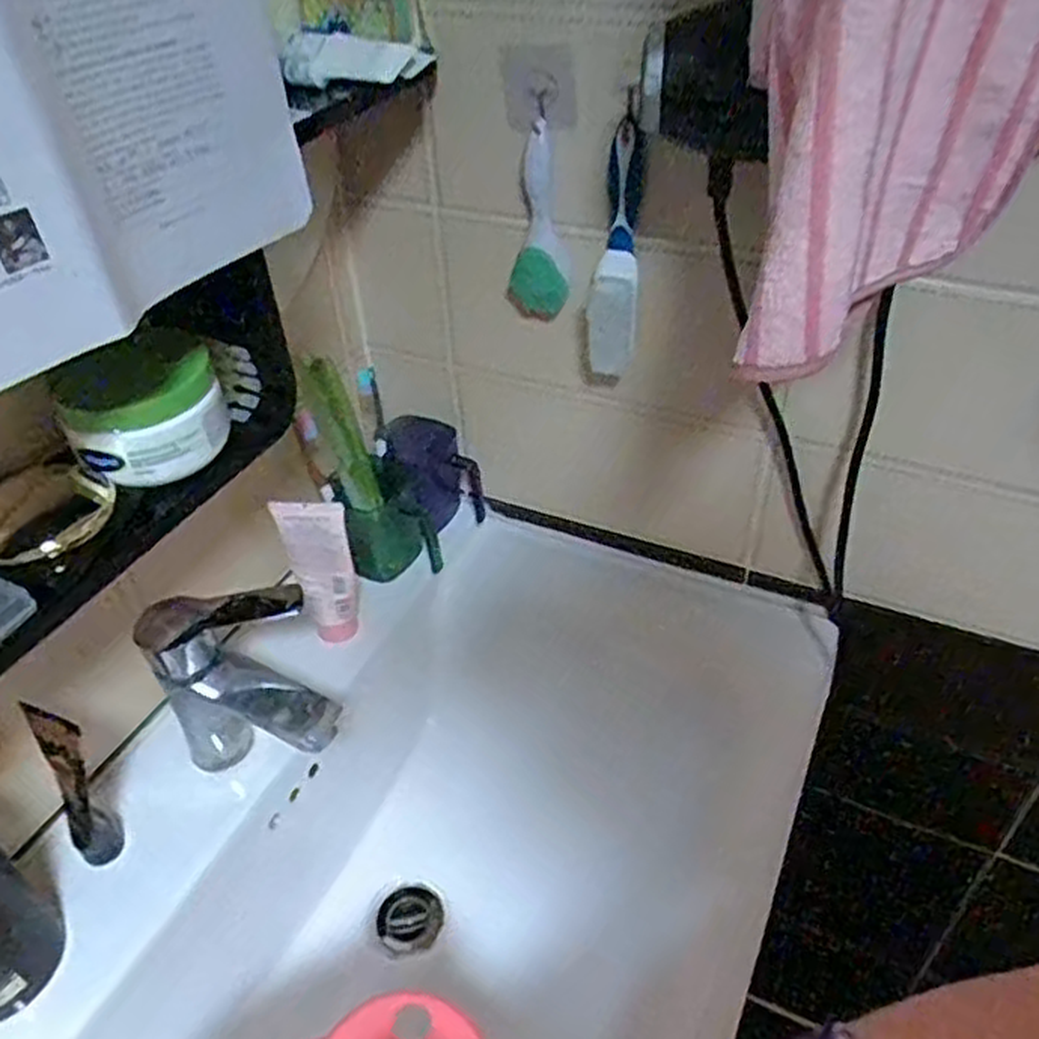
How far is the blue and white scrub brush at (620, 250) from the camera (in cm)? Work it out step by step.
Edge pixels: (623, 116), (606, 381)
Real size parallel to the image plane ≈ 20.5 cm
Size in the image = √((623 - 606)² + (381 - 116)²) = 266 px
Focal length ≈ 860 px
Distance = focal length · real size / size in the image = 860 · 20.5 / 266 = 66.3 cm
